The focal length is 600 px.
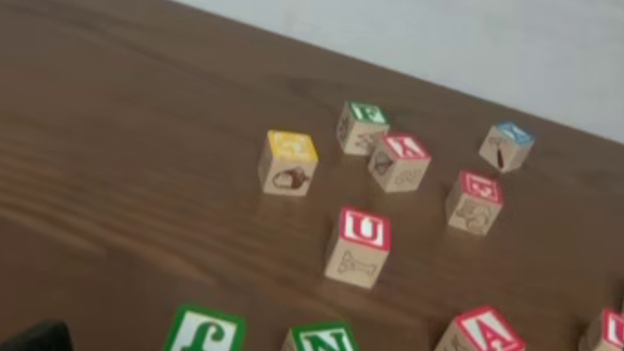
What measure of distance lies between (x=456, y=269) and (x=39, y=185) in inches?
10.20

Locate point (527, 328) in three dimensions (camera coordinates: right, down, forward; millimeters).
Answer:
(132, 93, 361)

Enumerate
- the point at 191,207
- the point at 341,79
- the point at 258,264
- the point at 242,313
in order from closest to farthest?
the point at 242,313, the point at 258,264, the point at 191,207, the point at 341,79

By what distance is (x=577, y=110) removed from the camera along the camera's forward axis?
0.622 m

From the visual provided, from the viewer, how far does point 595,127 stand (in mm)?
631

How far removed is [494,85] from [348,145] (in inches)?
9.42

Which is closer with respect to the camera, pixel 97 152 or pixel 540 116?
pixel 97 152

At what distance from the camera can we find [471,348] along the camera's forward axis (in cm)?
29.7

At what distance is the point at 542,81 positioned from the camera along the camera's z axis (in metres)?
0.609

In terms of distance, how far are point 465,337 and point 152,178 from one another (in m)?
0.210

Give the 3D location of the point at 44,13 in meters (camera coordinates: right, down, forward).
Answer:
(-0.227, -0.139, 0.511)

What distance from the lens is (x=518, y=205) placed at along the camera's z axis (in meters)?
0.471

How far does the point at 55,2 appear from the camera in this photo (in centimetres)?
53.1

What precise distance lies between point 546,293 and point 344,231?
15.5cm

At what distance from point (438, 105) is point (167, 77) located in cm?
26.1

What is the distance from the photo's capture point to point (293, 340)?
27.0cm

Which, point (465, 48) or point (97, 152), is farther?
point (465, 48)

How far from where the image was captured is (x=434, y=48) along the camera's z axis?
0.603 m

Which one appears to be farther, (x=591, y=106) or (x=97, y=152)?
(x=591, y=106)

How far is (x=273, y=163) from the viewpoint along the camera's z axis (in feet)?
1.264

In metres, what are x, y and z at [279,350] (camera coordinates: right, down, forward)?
(-0.016, 0.086, 0.301)

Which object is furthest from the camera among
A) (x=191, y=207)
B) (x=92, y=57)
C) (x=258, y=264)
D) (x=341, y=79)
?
(x=341, y=79)

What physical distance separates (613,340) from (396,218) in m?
0.153
